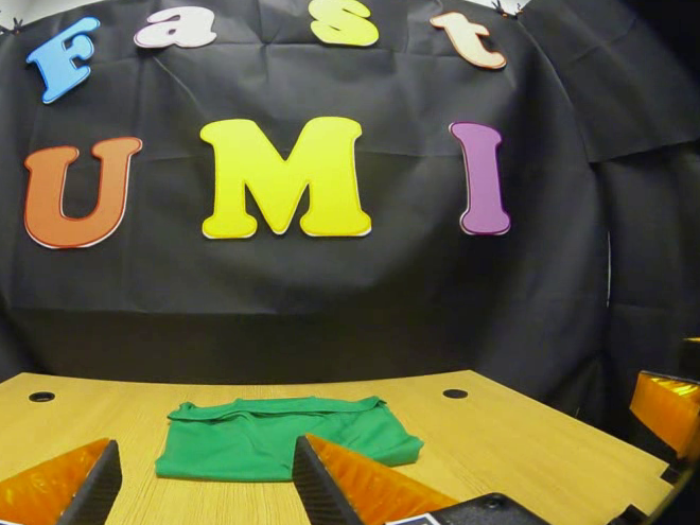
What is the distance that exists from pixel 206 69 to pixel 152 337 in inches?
28.46

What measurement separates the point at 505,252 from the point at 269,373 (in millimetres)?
661

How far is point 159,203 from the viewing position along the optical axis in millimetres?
603

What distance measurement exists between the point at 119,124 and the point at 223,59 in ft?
1.03

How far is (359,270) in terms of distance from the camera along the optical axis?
712 mm

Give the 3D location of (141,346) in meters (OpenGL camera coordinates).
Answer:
(-0.414, -0.192, -0.570)

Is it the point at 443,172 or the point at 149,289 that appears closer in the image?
the point at 149,289

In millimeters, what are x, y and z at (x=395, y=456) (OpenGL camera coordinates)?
(79, -259, -359)

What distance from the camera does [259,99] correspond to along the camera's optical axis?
2.214 ft

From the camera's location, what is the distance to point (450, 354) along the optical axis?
0.80 m

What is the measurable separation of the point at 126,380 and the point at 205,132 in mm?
635

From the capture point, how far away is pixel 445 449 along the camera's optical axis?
0.41 metres

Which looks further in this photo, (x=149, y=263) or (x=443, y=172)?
(x=443, y=172)

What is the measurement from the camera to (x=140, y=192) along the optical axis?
1.931 feet

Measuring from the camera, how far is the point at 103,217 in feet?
1.82

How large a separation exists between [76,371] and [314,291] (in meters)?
0.56

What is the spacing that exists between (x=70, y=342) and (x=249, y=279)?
1.409ft

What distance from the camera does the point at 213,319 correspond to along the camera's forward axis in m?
0.62

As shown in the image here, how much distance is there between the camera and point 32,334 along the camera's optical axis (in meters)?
0.48

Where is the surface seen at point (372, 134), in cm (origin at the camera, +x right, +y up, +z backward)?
(7.8, 34.0, -76.3)
